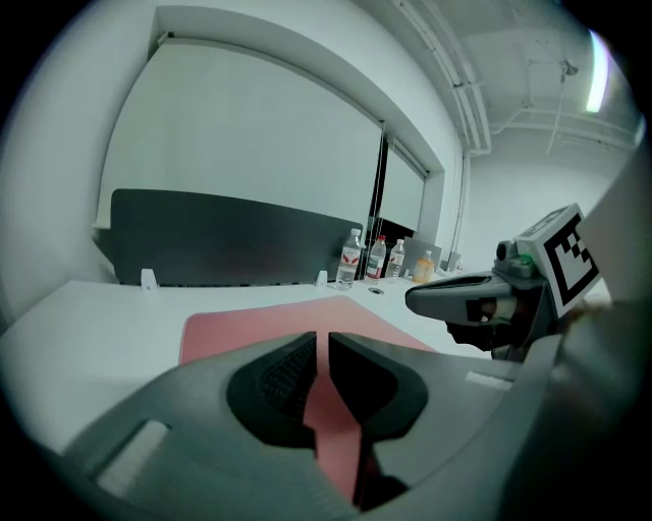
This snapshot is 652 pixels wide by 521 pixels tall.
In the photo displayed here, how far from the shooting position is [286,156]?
21.97 inches

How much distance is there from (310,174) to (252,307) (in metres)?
0.586

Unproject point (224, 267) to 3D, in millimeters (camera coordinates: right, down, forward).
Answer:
(-276, 25, 376)

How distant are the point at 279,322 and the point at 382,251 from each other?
0.508 meters

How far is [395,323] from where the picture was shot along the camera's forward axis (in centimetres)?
38.3

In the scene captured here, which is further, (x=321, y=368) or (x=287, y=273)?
(x=287, y=273)

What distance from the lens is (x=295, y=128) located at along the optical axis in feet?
1.768

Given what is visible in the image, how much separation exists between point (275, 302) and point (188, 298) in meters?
0.223

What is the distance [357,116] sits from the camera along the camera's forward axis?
2.215ft

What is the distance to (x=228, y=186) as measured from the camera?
476 millimetres

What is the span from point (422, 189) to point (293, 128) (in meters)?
1.370

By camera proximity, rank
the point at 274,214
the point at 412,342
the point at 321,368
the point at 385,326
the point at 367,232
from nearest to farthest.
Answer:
the point at 321,368, the point at 412,342, the point at 385,326, the point at 274,214, the point at 367,232

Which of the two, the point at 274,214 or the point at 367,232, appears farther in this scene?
the point at 367,232

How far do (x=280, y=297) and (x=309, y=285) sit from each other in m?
0.145

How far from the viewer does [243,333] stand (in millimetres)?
253

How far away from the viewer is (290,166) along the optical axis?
579 mm

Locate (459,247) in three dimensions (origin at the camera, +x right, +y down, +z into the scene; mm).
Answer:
(2085, -161, 1947)

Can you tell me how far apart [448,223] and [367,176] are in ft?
4.958

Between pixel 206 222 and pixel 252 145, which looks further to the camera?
pixel 252 145

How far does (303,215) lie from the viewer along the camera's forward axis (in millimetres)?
457

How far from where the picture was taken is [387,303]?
1.640 ft

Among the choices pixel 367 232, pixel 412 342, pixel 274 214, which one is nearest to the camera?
pixel 412 342

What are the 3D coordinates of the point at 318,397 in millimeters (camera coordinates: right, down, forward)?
(-10, 187, 164)
